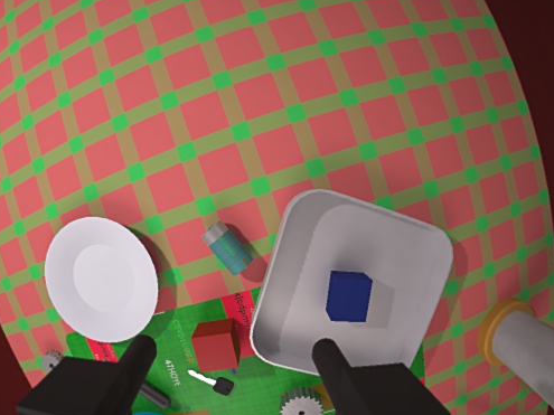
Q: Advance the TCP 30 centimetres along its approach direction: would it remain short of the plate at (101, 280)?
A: No.
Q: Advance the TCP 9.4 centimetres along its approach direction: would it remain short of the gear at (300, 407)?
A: Yes.
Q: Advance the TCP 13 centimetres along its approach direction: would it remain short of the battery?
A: Yes.
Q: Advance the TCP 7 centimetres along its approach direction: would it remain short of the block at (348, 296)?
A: Yes.
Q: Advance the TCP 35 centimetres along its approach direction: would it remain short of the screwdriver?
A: No.
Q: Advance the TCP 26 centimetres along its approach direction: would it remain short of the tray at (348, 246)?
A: No.
